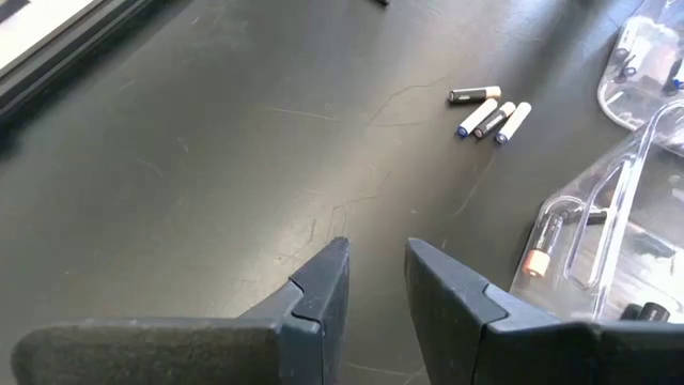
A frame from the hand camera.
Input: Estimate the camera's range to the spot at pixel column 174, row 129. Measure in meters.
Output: ~0.274 meters
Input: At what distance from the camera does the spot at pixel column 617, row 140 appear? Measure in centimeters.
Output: ~30.0 centimeters
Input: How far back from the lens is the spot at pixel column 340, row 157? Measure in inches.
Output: ~10.8 inches
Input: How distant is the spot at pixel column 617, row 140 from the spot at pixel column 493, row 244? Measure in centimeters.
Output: ~15.8 centimeters
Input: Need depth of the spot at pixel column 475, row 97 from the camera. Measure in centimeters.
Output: ~29.5 centimeters
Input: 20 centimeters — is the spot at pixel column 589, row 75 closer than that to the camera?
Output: nope
